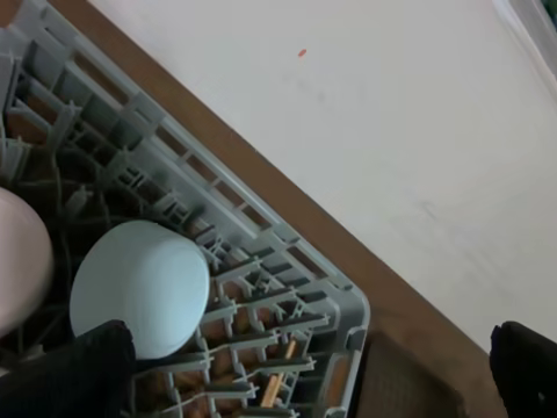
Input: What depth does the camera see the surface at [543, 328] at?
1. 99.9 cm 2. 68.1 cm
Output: 2
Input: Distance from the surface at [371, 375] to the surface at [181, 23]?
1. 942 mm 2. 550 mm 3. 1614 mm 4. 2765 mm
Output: 2
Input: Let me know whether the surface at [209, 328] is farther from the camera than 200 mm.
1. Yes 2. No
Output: 1
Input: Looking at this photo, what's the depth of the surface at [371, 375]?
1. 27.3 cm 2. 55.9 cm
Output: 2
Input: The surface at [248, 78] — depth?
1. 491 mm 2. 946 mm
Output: 1
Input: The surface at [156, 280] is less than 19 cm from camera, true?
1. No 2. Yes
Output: 1
